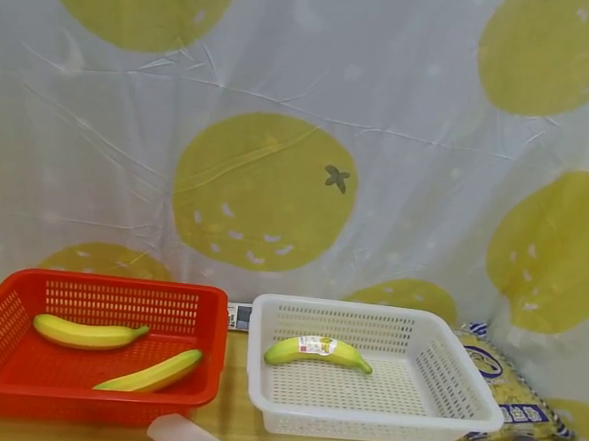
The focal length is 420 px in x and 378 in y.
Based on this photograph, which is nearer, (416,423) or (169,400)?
(169,400)

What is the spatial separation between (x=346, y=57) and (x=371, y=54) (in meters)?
0.04

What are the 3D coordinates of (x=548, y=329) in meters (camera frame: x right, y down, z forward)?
(0.442, 0.212, 0.736)

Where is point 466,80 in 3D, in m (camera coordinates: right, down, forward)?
(0.266, -0.240, 0.681)

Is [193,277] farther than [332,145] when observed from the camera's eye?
Yes

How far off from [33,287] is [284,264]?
17.26 inches

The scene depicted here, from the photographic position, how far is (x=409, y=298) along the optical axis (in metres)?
0.86

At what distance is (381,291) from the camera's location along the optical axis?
33.61 inches

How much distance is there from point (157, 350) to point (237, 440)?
225 millimetres

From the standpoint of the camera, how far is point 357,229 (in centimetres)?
79.2

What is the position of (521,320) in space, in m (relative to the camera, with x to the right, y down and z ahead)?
(0.423, 0.208, 0.788)

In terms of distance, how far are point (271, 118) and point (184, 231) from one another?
0.27 m

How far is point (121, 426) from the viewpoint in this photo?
0.52 metres

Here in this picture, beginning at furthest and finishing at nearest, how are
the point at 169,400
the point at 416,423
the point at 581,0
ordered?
the point at 581,0 → the point at 416,423 → the point at 169,400

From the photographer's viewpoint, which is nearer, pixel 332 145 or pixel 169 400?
pixel 169 400

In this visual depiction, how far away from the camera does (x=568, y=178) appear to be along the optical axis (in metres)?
0.77

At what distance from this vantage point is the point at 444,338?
0.72 m

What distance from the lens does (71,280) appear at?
2.270 ft

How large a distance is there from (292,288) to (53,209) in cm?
46.7

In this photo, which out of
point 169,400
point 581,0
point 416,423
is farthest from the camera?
point 581,0

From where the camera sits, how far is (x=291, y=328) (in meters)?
0.75

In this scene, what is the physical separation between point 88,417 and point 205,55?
22.47 inches

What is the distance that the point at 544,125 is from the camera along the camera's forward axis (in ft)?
2.36
